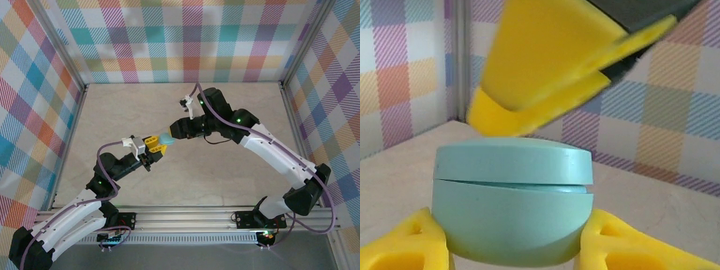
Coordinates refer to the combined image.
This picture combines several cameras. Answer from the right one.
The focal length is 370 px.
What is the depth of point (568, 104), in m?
0.15
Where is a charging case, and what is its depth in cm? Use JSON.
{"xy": [513, 214], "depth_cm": 7.3}
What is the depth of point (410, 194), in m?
0.63
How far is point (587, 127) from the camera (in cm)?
84.3
